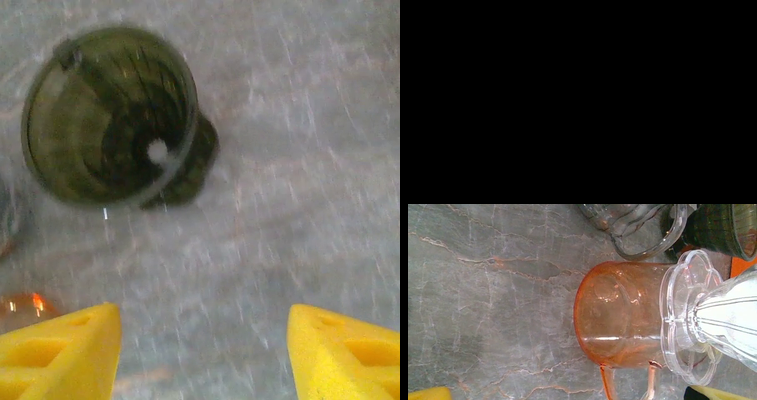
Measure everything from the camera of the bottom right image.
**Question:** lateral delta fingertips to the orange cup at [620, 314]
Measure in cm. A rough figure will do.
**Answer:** That's 4 cm to the right.

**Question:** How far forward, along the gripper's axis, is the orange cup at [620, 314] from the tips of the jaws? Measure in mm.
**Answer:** Still 88 mm.

